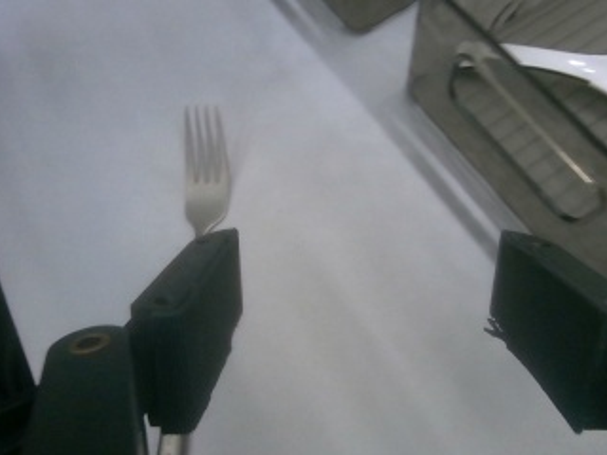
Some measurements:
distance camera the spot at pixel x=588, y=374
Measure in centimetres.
It's about 6.7 centimetres away.
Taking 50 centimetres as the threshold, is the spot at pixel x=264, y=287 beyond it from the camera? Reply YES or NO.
NO
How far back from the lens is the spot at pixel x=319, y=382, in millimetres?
Roughly 189 millimetres from the viewpoint.
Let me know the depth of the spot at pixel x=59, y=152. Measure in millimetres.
Roughly 249 millimetres.
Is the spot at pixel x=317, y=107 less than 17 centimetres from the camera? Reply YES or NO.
NO
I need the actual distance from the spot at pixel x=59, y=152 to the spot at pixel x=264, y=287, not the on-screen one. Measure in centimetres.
That's roughly 14.9 centimetres.
